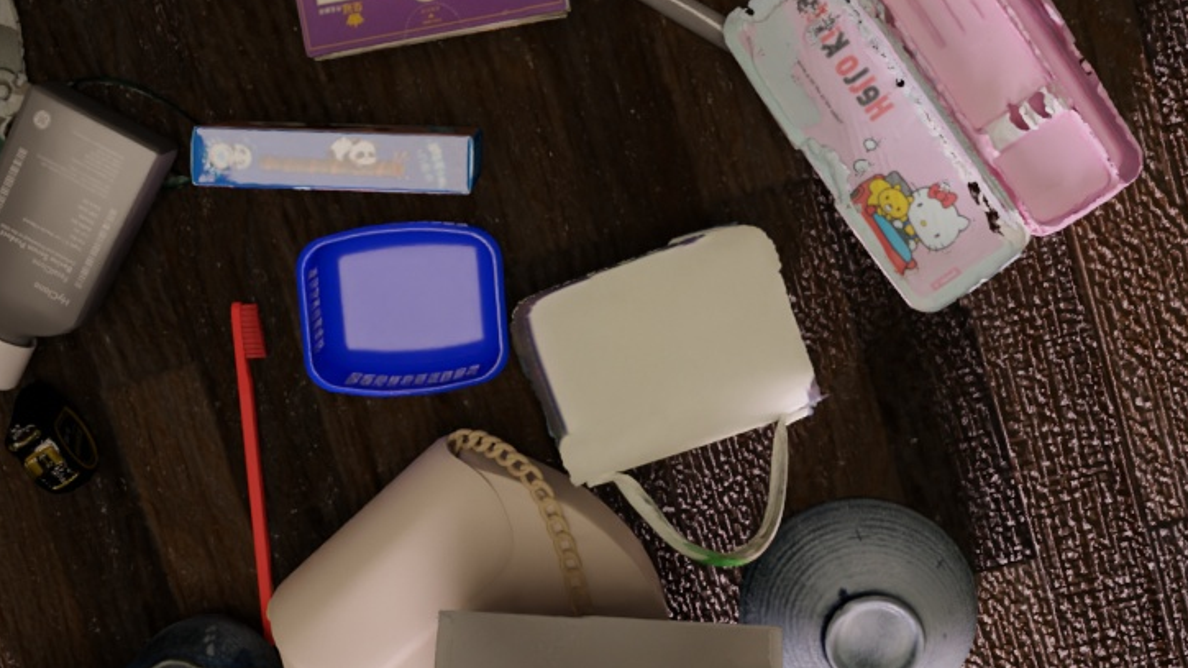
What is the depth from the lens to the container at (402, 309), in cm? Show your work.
Edge pixels: (299, 309), (506, 309)
Physical size across the view ≈ 11.8 cm
Apparent size = 506 - 299 = 207 px
Focal length ≈ 1510 px
Depth = focal length · physical size / apparent size = 1510 · 11.8 / 207 = 86.1 cm
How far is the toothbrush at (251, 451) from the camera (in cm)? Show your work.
Edge pixels: (241, 302), (271, 638)
Physical size across the view ≈ 20.3 cm
Apparent size = √((271 - 241)² + (638 - 302)²) = 337 px
Depth = focal length · physical size / apparent size = 1510 · 20.3 / 337 = 91.0 cm
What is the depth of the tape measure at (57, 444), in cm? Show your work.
Edge pixels: (16, 395), (85, 483)
Physical size across the view ≈ 6.6 cm
Apparent size = √((85 - 16)² + (483 - 395)²) = 112 px
Depth = focal length · physical size / apparent size = 1510 · 6.6 / 112 = 89.0 cm
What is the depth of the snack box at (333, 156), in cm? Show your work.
Edge pixels: (190, 155), (478, 164)
Physical size across the view ≈ 16.0 cm
Apparent size = √((478 - 190)² + (164 - 155)²) = 288 px
Depth = focal length · physical size / apparent size = 1510 · 16.0 / 288 = 83.9 cm
